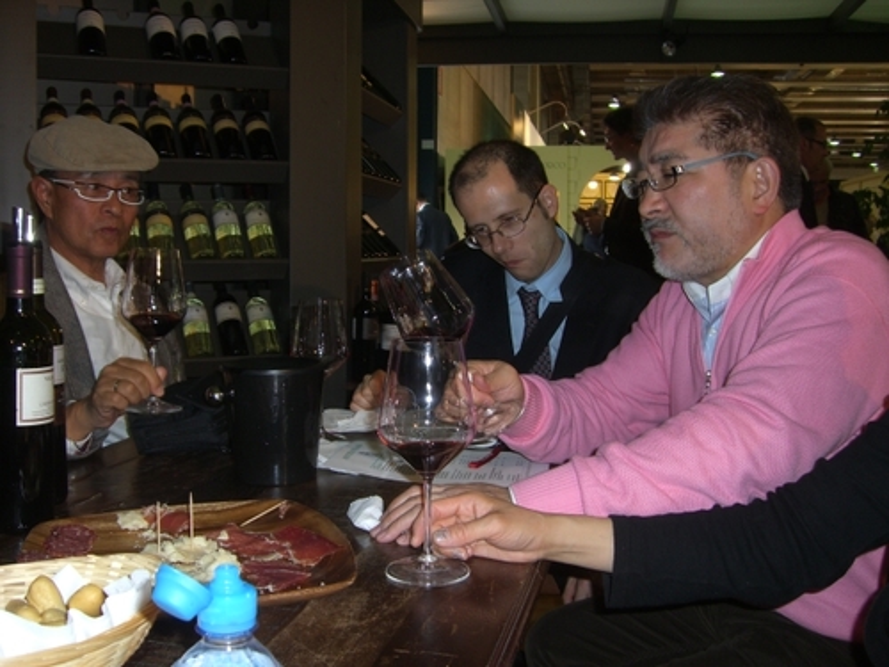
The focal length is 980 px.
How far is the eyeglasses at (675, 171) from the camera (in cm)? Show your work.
Opposite edges: (622, 191), (758, 154)
Physical size ≈ 17.0 cm
Size in pixels = √((758 − 622)² + (191 − 154)²) = 141 px
Distance from the camera = focal length × physical size / size in pixels = 980 × 17.0 / 141 = 118.2 cm
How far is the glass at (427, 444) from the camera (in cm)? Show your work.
Opposite edges: (424, 337), (424, 588)
Physical size ≈ 24.3 cm
Size in pixels = 588 − 337 = 251 px
Distance from the camera = focal length × physical size / size in pixels = 980 × 24.3 / 251 = 94.9 cm
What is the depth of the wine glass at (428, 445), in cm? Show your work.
Opposite edges: (425, 336), (424, 587)
Physical size ≈ 24.2 cm
Size in pixels = √((425 − 424)² + (587 − 336)²) = 251 px
Distance from the camera = focal length × physical size / size in pixels = 980 × 24.2 / 251 = 94.5 cm
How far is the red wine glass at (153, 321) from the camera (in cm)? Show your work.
Opposite edges: (152, 248), (152, 414)
Physical size ≈ 23.7 cm
Size in pixels = 414 − 248 = 166 px
Distance from the camera = focal length × physical size / size in pixels = 980 × 23.7 / 166 = 139.9 cm
